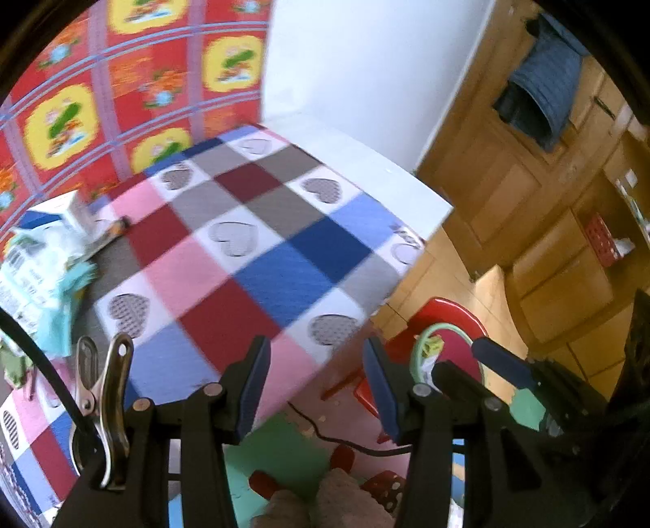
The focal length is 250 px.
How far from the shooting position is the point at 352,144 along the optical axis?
1.430ft

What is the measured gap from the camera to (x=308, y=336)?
0.230m

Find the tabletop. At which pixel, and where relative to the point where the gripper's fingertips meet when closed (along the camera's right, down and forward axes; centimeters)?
[260,260], offset (-5.8, -5.3, 13.2)

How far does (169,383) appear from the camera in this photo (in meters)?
0.182

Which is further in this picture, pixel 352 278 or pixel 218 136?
pixel 218 136

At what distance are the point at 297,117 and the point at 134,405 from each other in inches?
22.20

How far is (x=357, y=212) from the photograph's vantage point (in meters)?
0.327

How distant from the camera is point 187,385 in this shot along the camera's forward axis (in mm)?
185

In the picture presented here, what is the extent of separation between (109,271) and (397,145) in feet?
4.130

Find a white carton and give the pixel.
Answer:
[61, 211]

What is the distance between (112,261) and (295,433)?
2.799 feet

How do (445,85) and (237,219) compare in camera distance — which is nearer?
(237,219)

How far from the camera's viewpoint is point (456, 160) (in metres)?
1.262

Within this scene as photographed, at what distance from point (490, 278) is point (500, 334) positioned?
1.335 ft

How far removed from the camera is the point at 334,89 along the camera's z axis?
1.670 feet

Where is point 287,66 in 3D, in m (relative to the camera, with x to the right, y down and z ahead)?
(-0.054, -0.426, 0.366)

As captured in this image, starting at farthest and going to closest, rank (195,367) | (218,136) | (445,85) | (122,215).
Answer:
(445,85), (218,136), (122,215), (195,367)

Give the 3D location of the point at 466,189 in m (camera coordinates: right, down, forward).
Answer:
(0.943, -0.547, 1.267)

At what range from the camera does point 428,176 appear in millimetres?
1548
